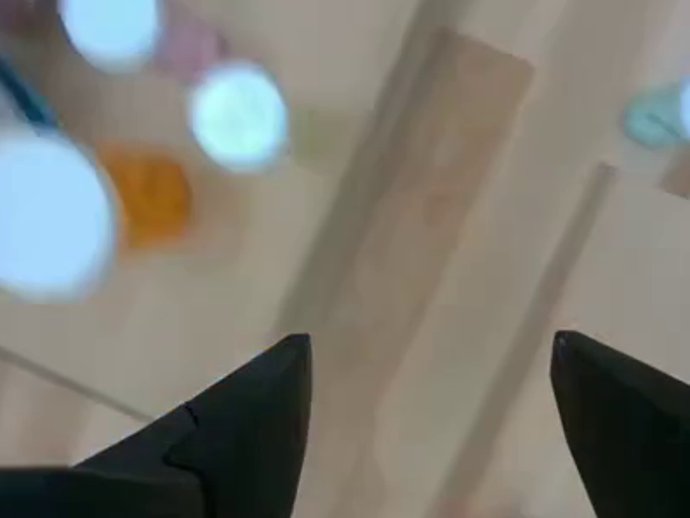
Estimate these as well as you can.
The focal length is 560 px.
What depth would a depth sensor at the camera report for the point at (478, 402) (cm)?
26.9 cm
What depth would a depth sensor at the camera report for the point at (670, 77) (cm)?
23.4 cm
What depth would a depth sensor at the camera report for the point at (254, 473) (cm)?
7.4 cm
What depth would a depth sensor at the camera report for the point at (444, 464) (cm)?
27.7 cm
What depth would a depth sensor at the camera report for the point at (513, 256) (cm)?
25.6 cm
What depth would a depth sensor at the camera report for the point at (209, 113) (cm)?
15.5 cm
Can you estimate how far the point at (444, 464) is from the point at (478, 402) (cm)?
3.7 cm
